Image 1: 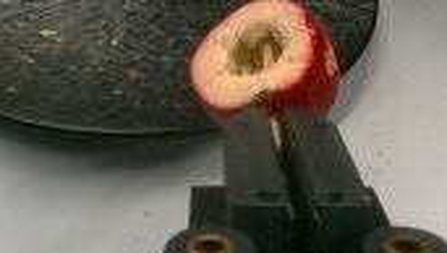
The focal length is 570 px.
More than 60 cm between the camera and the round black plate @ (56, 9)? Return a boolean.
false

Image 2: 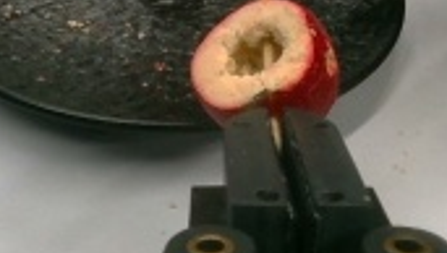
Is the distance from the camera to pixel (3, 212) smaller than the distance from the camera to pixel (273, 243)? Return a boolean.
false

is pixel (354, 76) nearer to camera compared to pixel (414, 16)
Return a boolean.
true

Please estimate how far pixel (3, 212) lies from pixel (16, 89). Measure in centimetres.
roughly 3.8 cm

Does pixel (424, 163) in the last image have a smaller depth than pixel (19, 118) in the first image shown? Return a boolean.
false

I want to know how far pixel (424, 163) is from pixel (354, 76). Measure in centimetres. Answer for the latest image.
roughly 4.1 cm

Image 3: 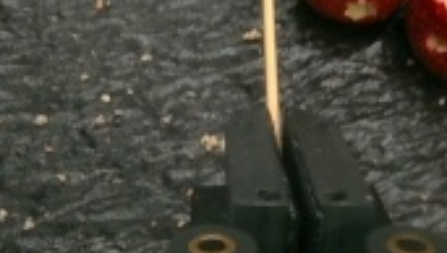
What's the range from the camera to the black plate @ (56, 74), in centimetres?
roughly 12.8 cm

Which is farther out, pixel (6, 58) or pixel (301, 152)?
pixel (6, 58)

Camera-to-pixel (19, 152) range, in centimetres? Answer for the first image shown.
roughly 19.3 cm

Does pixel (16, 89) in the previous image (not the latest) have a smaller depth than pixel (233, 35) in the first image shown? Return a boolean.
false

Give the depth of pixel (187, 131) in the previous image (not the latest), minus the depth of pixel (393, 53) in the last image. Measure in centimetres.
3.1 cm

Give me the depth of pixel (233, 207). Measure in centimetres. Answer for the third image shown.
roughly 7.8 cm

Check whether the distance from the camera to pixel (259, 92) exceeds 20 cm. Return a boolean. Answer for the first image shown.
false

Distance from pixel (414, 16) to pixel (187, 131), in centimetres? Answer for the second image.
roughly 15.1 cm

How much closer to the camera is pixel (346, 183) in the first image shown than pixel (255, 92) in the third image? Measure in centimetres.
5.5 cm

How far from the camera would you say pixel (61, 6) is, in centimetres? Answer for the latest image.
roughly 13.7 cm

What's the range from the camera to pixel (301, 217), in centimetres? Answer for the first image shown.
roughly 8.2 cm

